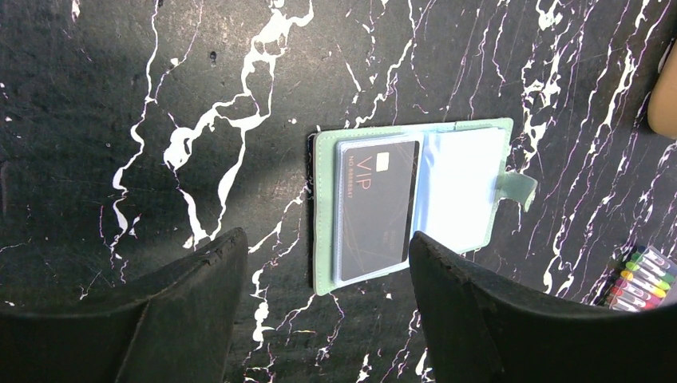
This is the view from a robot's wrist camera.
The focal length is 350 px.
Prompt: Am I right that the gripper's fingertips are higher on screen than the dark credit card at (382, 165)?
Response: No.

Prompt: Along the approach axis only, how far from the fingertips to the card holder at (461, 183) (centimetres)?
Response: 7.8 cm.

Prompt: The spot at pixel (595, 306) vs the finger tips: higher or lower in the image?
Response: Lower.

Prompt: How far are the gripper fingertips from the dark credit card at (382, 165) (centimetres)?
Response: 7.2 cm.

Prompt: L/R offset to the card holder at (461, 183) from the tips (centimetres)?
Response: 9.2 cm to the right.

